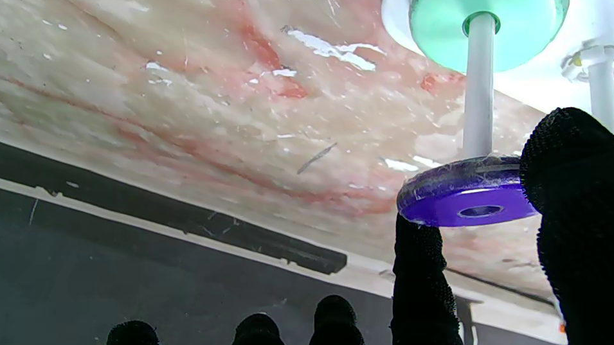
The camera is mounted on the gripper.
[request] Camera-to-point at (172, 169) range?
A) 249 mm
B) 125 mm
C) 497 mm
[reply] C
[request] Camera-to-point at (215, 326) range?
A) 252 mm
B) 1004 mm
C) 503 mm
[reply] C
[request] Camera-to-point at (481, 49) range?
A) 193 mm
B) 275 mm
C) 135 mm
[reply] C
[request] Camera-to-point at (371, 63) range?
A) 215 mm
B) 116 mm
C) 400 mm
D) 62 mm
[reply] A
